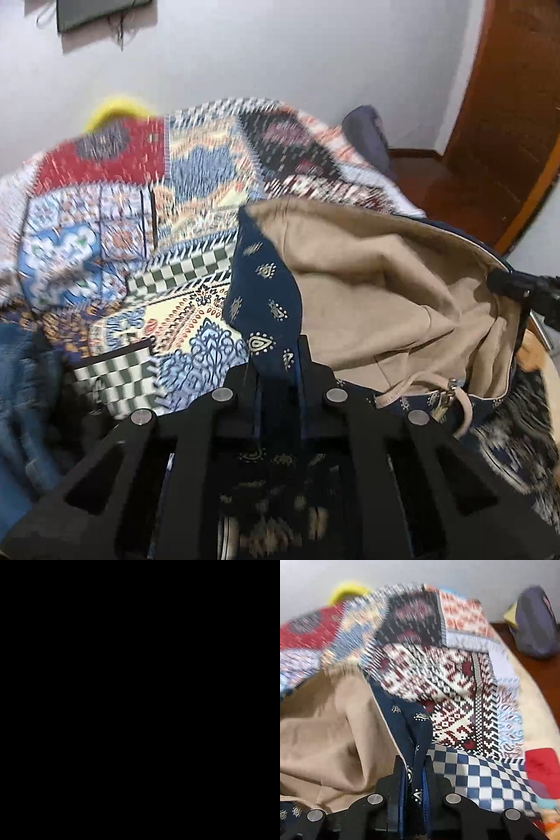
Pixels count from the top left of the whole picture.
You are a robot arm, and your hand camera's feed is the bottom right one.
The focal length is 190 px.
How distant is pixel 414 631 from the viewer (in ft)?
1.23

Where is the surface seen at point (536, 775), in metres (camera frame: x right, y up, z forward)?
(0.180, -0.111, 0.238)

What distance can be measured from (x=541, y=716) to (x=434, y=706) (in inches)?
8.17

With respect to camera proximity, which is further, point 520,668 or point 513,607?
point 513,607

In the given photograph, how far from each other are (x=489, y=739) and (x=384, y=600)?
454 millimetres

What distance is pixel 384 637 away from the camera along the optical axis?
14.64 inches

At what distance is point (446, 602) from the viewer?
18.19 inches

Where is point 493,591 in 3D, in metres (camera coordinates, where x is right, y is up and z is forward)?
(0.498, 0.736, 1.079)

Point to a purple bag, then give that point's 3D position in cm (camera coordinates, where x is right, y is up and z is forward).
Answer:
(537, 624), at (72.1, 47.8, 95.4)

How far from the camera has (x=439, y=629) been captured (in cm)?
38.2

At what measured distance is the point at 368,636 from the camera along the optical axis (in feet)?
1.30

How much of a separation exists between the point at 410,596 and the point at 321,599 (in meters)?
0.99

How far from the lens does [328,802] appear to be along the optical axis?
113 mm

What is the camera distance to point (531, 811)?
0.566 ft

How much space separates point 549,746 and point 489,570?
1.17m

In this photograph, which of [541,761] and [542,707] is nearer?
[541,761]

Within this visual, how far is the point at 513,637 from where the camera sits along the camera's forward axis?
117.8 centimetres

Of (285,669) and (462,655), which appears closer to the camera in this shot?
(462,655)
